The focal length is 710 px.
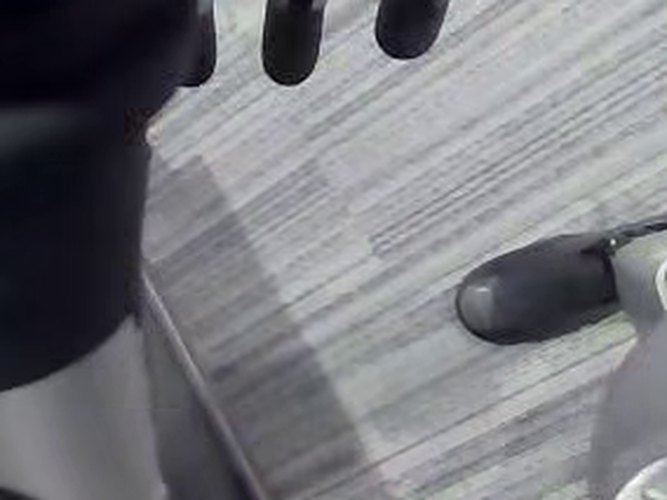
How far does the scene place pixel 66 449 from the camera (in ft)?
0.213

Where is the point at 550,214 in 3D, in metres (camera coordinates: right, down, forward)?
(0.161, -0.028, 0.596)

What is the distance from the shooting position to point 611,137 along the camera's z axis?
0.591 metres

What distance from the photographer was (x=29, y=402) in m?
0.059

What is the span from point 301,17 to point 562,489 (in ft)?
1.695

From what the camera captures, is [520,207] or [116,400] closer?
[116,400]

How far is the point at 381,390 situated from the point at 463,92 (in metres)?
0.253

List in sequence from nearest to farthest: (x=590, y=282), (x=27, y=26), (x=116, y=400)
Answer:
(x=27, y=26)
(x=116, y=400)
(x=590, y=282)

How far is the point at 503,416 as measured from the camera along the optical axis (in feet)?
1.956

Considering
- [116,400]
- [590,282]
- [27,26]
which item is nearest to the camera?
[27,26]

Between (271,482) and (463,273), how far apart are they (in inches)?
9.52

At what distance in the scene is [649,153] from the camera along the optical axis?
1.922ft

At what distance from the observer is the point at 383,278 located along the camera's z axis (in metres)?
0.619

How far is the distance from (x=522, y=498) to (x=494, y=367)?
10.1 cm

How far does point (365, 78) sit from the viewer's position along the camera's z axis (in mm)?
629

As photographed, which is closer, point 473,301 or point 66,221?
point 66,221

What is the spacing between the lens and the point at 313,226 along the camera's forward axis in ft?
2.074

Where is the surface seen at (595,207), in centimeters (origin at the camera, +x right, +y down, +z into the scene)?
(19.1, -3.2, 59.2)

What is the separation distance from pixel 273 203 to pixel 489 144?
0.597ft

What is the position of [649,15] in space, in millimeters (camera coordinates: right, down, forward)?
(228, -175, 591)

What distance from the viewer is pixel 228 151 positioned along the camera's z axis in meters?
0.650

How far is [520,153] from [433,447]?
243 mm

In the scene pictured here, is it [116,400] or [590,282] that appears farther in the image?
[590,282]
